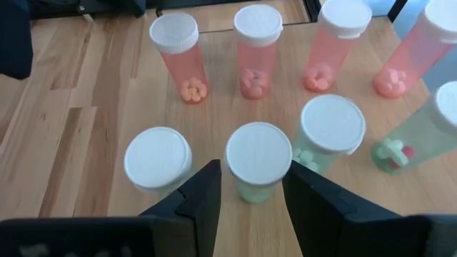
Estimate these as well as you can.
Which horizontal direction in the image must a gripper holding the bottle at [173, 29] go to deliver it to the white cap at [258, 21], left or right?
Right
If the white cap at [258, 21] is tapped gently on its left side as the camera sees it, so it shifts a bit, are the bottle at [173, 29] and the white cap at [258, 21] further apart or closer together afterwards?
Further apart
